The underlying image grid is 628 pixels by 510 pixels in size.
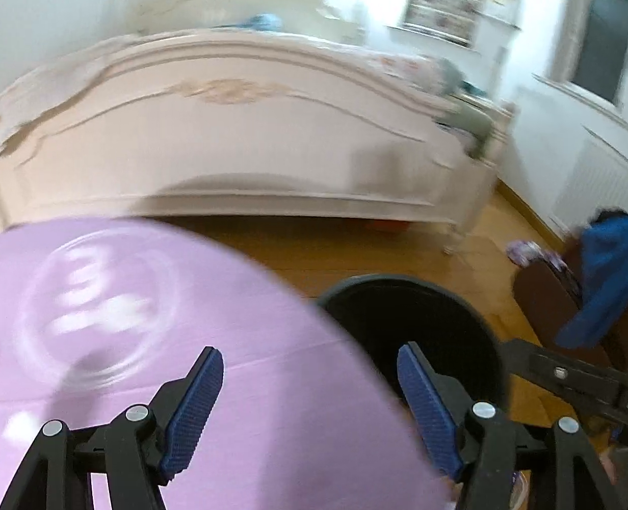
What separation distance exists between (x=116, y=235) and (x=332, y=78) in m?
0.729

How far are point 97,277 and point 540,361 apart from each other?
312 mm

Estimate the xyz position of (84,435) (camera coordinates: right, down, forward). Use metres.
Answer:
(-0.066, 0.051, 0.061)

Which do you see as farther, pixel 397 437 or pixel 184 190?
pixel 184 190

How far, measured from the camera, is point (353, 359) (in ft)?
0.660

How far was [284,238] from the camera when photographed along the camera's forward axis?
1.175m

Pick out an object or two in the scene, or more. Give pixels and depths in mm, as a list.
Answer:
- trash bin [424, 317]: 456 mm
- bed [225, 144]: 847 mm

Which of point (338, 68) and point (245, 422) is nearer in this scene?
point (245, 422)

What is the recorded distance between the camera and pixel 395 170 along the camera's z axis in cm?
100.9

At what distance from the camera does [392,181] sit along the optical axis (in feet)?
3.413

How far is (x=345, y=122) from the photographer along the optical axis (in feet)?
2.833

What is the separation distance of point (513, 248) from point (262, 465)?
5.448 feet

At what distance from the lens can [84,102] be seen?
0.623 meters

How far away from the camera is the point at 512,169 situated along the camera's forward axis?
1.927 m

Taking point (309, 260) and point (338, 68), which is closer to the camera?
point (338, 68)

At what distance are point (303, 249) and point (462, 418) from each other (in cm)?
108.2

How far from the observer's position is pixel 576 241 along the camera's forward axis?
81.5 centimetres

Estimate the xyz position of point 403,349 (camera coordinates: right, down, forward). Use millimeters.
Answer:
(33, 34, 108)
